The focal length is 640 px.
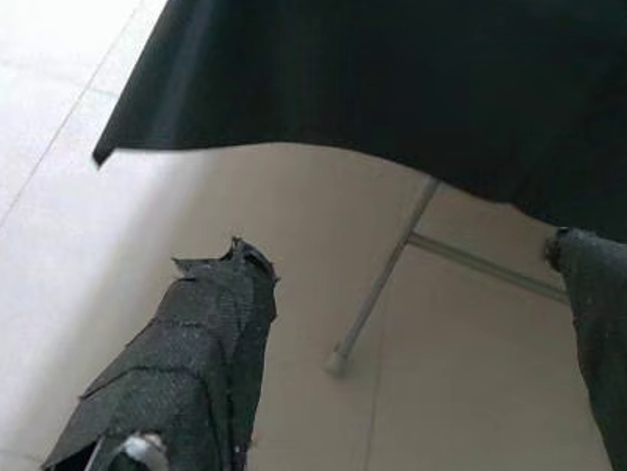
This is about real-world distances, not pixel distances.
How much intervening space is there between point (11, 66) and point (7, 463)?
0.600m

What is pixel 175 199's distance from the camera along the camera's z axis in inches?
37.98

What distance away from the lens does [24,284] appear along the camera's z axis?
85.2 centimetres

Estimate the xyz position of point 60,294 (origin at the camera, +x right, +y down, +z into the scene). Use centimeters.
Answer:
(-32.8, 7.6, 85.7)

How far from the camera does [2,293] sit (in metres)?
0.841

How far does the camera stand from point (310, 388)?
0.859 meters

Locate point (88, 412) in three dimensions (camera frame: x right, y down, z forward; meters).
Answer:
(-0.023, 0.018, 0.067)

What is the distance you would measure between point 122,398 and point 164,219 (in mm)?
900

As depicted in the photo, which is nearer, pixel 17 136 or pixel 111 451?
pixel 111 451

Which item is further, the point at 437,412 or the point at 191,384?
the point at 437,412

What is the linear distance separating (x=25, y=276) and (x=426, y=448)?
22.68 inches

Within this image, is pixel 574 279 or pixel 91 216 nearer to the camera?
pixel 574 279

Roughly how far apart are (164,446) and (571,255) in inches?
2.64

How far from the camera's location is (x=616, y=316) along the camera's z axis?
0.080 meters

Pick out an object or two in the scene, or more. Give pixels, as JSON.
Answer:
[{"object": "thin metal table leg", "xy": [380, 287]}, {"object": "black cloth", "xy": [386, 32]}]

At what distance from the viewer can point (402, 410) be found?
2.858ft

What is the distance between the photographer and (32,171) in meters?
0.934

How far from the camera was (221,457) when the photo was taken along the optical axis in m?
0.076
